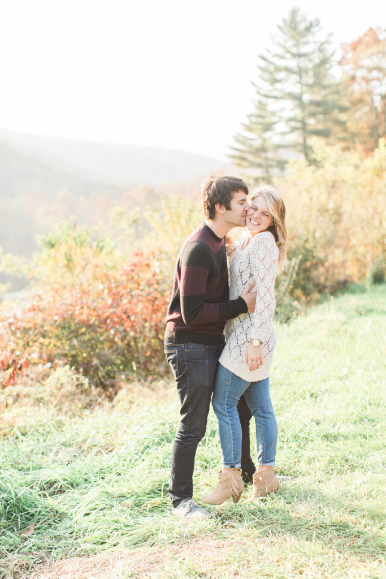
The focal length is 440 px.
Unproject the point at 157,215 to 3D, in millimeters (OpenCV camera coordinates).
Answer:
(-733, -1554, 9109)

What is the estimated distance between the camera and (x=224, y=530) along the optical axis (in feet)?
7.29

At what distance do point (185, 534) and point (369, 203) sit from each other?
29.8 feet

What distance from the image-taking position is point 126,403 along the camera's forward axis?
425 centimetres

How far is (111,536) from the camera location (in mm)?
2299

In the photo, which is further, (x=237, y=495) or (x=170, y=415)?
(x=170, y=415)

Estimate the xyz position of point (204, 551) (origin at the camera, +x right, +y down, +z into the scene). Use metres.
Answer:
(0.05, 1.24, 2.07)

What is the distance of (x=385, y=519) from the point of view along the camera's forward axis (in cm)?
220

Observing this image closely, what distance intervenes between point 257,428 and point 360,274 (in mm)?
8362

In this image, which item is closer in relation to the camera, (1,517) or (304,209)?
(1,517)

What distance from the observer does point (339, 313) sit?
21.0ft

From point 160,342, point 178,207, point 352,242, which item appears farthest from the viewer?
point 352,242

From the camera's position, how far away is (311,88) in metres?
28.0

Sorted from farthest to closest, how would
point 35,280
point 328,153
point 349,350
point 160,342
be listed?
point 35,280 → point 328,153 → point 160,342 → point 349,350

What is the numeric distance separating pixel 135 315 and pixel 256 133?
89.3ft

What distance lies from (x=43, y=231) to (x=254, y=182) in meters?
14.6

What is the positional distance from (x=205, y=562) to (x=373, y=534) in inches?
32.4

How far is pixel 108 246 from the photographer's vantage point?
35.1ft

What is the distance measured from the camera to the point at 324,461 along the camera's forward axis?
9.29 ft

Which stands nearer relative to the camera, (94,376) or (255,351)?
(255,351)

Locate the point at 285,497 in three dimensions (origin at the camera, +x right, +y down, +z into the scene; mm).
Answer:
(524, 1181, 2477)

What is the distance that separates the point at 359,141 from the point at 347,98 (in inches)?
114

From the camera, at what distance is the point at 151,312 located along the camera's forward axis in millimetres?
5496
